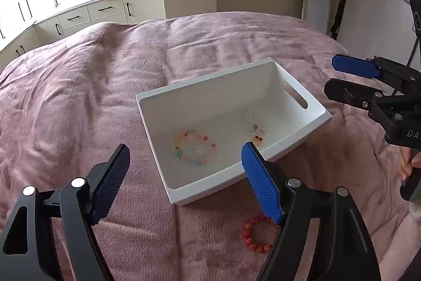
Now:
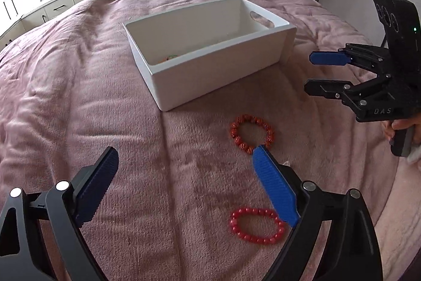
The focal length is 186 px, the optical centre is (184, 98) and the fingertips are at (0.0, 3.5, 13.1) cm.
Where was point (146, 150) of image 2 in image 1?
[159, 246]
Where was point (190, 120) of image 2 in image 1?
[205, 220]
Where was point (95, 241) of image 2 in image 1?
out of view
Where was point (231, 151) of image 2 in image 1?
[240, 250]
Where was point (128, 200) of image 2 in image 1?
out of view
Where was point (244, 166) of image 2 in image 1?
[250, 263]
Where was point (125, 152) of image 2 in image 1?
[138, 246]
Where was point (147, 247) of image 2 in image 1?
out of view
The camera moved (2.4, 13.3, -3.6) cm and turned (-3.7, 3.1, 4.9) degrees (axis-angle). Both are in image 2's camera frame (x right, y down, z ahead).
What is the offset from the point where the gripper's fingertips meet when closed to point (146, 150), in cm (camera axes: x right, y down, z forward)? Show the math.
Same point in image 1: (159, 246)
Lens distortion: too large to triangulate
Depth ≈ 25.6 cm
Right of the camera ≈ -5.4 cm
Down from the camera ≈ 7.5 cm
From the fingertips = (right, down, depth) − fingertips = (-5.4, 7.5, 25.6) − (0.0, 3.5, 13.1) = (-5.4, 4.0, 12.5) cm
Is that point where the fingertips would close? no
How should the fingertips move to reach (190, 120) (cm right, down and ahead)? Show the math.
Same point in image 1: (205, 220)
Lens distortion: too large to triangulate
Depth ≈ 28.9 cm
Right of the camera = (x − centre x) × depth / focal length = (190 − 184) × 28.9 / 186 = 0.9 cm
Down from the camera = (y − centre y) × depth / focal length = (120 − 98) × 28.9 / 186 = 3.4 cm
From the fingertips = (right, down, depth) − fingertips = (0.9, 3.4, 28.9) − (0.0, 3.5, 13.1) = (0.9, -0.1, 15.8) cm
Is that point where the fingertips would close? no
